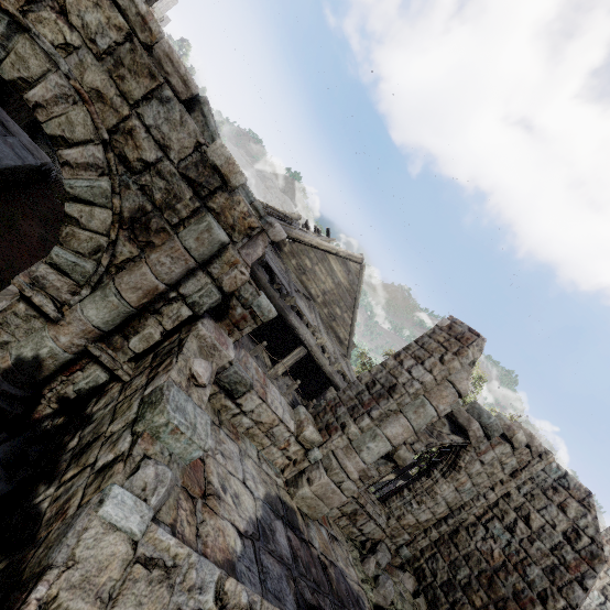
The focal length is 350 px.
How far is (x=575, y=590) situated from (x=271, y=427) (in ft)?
26.2

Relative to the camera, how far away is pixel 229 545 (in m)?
4.40

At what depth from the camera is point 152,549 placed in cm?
204

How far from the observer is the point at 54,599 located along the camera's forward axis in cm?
156

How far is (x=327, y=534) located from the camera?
8.15 meters

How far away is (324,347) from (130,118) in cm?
1224

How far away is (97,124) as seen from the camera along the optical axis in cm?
376

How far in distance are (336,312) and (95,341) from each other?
1314 centimetres

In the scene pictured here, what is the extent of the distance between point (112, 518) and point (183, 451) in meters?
1.82

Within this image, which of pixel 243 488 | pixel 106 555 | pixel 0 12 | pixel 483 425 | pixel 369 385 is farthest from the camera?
pixel 483 425

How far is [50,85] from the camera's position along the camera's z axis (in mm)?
3566

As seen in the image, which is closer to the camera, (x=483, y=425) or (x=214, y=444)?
(x=214, y=444)

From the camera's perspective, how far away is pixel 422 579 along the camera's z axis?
32.2ft

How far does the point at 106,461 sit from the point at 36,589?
1.96 meters

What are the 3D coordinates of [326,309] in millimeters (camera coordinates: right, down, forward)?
(979, 247, 16751)

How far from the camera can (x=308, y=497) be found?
7.44 meters

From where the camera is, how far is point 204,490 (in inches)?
184

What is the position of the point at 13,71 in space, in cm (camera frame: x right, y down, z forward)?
(-293, -235, 344)

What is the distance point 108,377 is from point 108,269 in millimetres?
1583

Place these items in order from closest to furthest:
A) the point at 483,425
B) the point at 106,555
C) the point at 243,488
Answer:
the point at 106,555
the point at 243,488
the point at 483,425

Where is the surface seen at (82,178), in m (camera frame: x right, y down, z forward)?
(-2.56, -1.44, 3.94)

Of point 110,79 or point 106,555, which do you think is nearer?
point 106,555
